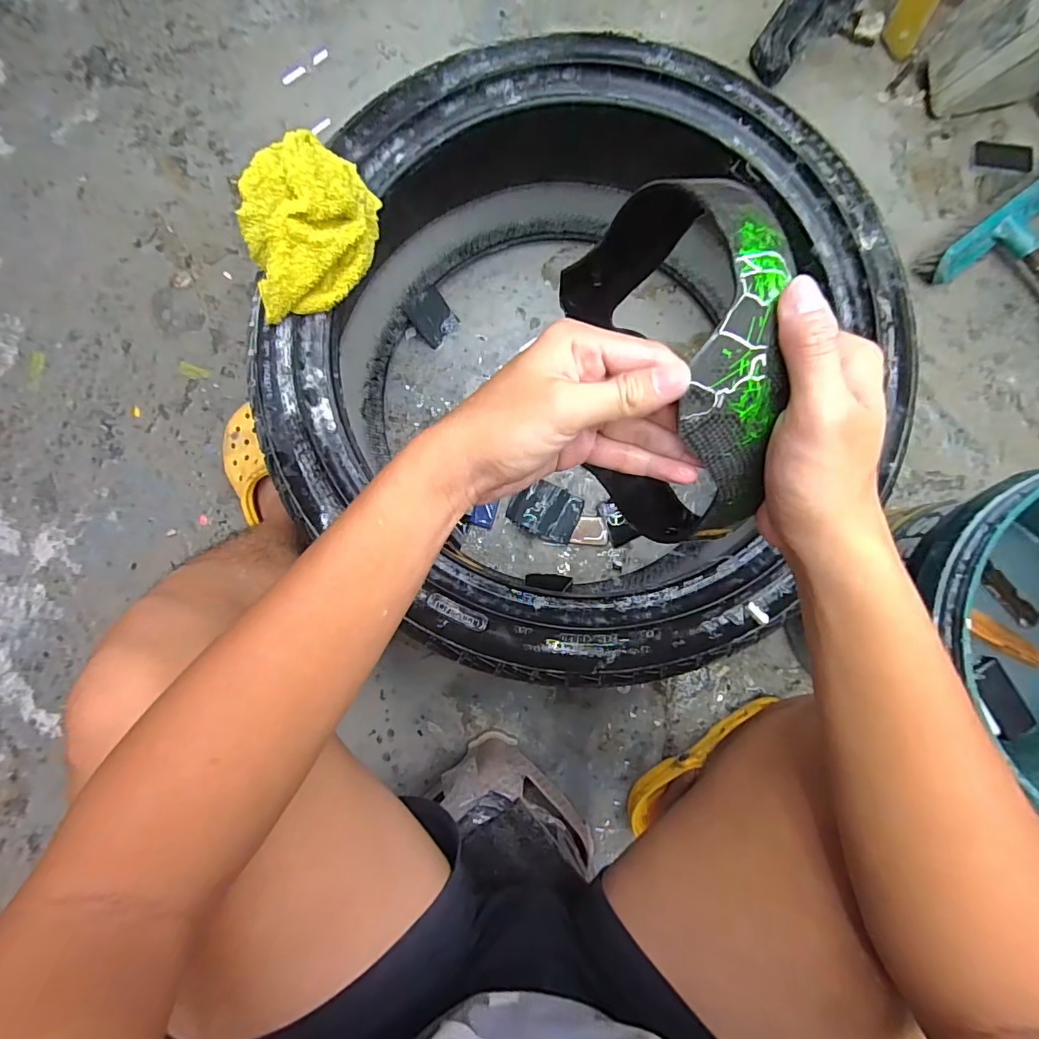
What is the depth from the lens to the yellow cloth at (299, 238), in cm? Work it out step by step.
Edges: (308, 130), (308, 315)
Actual size across the view ≈ 16.9 cm
Size in pixels = 315 − 130 = 185 px
Focal length ≈ 490 px
Depth = focal length × actual size / size in pixels = 490 × 16.9 / 185 = 44.8 cm
